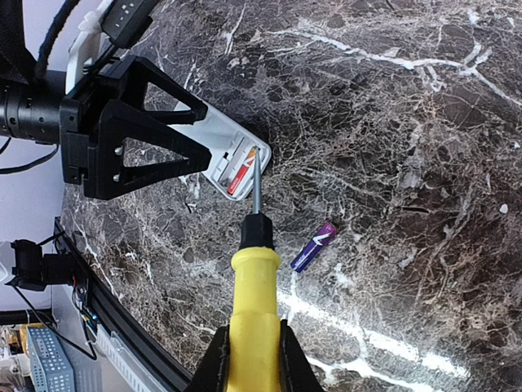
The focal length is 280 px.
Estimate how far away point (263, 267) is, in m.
0.10
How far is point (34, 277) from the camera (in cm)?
37.3
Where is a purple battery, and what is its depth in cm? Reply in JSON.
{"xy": [329, 230], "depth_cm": 18.2}
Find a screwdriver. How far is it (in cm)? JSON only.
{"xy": [254, 330], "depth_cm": 7.9}
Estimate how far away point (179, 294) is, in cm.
27.7
